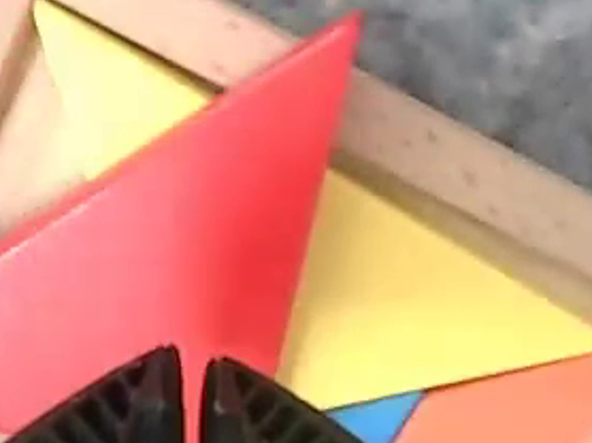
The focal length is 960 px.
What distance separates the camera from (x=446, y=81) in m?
0.142

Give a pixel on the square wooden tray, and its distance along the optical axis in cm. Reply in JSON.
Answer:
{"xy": [522, 201], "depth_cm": 13.8}

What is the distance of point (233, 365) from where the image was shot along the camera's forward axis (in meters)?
0.122

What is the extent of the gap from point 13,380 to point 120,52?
52 mm

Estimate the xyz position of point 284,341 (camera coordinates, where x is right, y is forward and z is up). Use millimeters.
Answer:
(-2, 145, -18)

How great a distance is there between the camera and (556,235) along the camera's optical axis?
140mm

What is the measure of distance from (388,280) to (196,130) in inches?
1.44

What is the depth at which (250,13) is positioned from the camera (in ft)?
0.431

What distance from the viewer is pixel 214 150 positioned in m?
0.131

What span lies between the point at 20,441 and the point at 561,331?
0.267 feet

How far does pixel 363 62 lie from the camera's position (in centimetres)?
14.1

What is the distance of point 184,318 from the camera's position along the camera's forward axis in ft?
0.461

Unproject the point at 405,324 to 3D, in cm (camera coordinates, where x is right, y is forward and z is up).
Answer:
(1.6, 14.5, -1.6)

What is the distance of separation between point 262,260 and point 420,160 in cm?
2.7

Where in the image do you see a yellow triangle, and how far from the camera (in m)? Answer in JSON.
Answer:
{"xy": [422, 297], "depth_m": 0.143}

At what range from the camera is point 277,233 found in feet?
0.444

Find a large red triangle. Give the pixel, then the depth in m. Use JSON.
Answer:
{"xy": [124, 254], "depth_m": 0.137}
